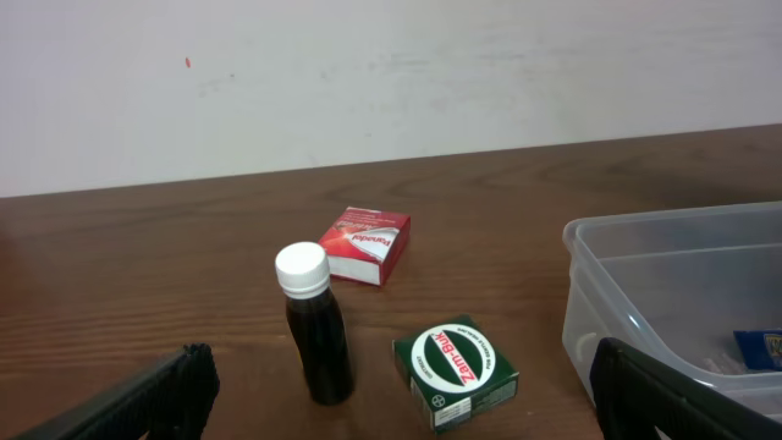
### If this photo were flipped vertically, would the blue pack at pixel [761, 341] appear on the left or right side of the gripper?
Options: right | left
right

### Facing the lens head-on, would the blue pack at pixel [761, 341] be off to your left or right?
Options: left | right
left

